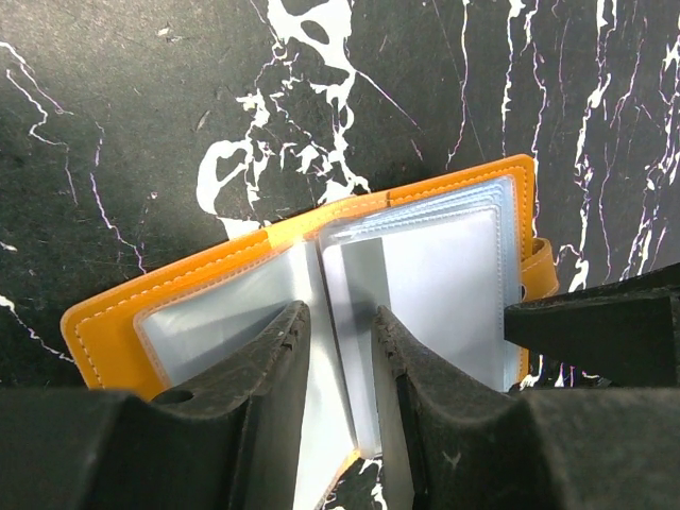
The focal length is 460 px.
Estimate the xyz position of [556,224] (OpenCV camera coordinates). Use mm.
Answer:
(112, -16, 235)

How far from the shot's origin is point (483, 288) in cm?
15.4

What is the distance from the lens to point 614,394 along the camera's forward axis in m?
0.033

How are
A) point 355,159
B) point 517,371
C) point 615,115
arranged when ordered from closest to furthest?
point 355,159, point 517,371, point 615,115

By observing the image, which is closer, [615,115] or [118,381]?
[118,381]

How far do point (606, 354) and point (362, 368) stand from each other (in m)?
0.085

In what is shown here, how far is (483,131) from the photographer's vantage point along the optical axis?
0.184 meters

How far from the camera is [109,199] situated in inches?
4.37

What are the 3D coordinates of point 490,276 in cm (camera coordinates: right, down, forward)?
(5.1, 0.7, 15.4)

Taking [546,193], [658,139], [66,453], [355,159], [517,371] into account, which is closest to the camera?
[66,453]

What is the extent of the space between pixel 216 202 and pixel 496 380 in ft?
0.402

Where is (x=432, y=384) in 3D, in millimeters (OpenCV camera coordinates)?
(17, 23, 82)

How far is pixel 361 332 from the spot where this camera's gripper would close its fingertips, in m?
0.011

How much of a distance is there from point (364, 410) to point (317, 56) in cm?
11.9

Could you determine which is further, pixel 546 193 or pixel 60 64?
pixel 546 193

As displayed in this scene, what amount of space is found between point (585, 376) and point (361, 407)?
207mm

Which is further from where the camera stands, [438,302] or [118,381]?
[438,302]

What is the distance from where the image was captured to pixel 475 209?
14.4cm

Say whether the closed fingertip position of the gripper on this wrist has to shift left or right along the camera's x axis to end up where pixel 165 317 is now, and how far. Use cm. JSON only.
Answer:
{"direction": "left", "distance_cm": 4.5}

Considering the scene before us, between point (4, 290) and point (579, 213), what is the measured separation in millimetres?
252

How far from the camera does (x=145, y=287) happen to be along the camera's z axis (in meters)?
0.119

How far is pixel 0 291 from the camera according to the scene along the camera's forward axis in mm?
103

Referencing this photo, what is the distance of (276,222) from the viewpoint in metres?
0.140

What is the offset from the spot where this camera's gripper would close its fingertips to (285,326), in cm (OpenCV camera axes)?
(-1.3, -0.1, -3.0)

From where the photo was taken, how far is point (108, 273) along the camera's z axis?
0.378ft

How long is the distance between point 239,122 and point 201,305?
0.051 m

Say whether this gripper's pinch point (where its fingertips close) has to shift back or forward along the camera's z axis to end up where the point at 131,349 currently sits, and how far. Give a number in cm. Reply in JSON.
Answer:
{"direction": "back", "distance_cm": 3.2}
